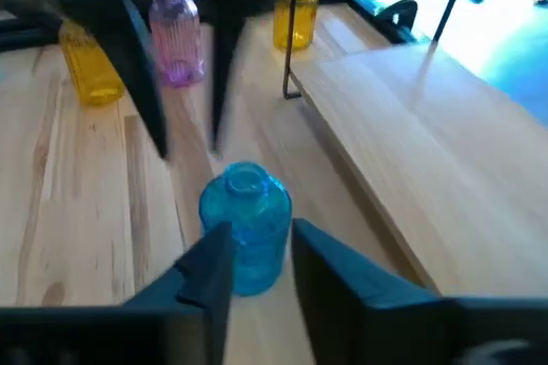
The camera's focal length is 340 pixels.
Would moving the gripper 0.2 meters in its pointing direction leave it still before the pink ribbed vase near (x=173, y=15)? Yes
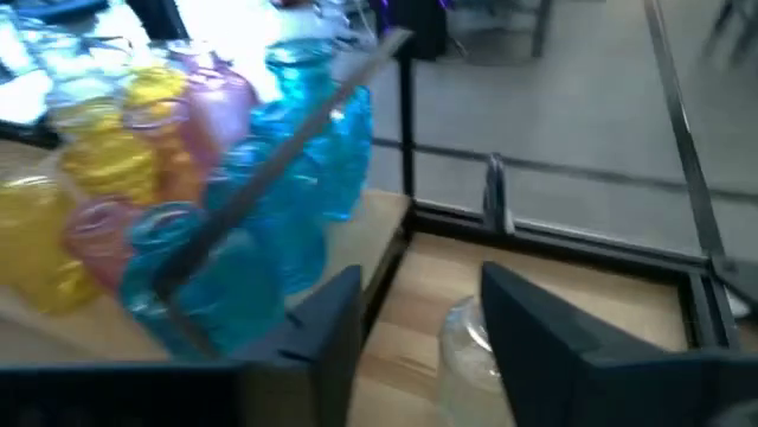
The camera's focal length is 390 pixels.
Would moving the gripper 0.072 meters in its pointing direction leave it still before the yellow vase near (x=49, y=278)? Yes
